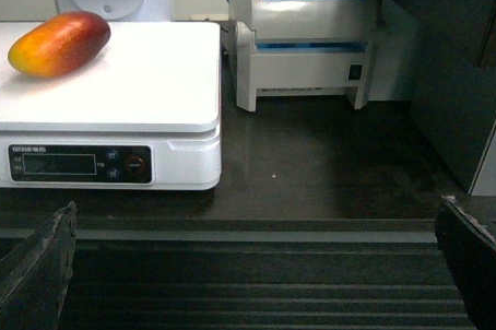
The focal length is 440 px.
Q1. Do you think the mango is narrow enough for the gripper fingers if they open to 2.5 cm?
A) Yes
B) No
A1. B

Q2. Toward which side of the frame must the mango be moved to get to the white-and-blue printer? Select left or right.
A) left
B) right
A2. B

